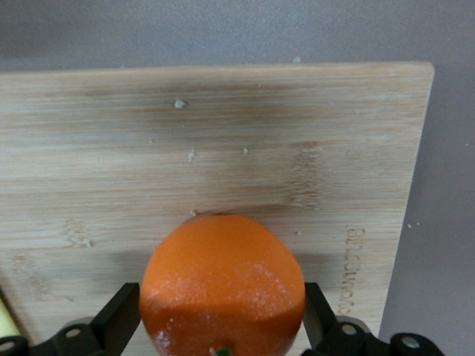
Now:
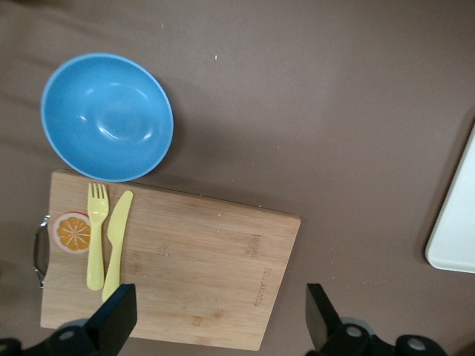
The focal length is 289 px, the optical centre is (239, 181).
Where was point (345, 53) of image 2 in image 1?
out of view
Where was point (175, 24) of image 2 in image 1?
out of view
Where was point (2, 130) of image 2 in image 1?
out of view
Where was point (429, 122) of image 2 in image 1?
out of view
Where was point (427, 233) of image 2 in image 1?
out of view
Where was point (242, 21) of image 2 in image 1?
out of view
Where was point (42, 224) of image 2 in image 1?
out of view
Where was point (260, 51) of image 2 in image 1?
out of view
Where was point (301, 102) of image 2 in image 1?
out of view
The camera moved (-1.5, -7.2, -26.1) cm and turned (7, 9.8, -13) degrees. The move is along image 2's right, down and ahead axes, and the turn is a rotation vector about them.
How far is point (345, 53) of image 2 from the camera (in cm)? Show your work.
Match in image 1: out of view, so can't triangulate
Depth by eye ≈ 35.7 cm
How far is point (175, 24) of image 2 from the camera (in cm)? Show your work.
Match in image 1: out of view, so can't triangulate
Depth by eye ≈ 32.7 cm
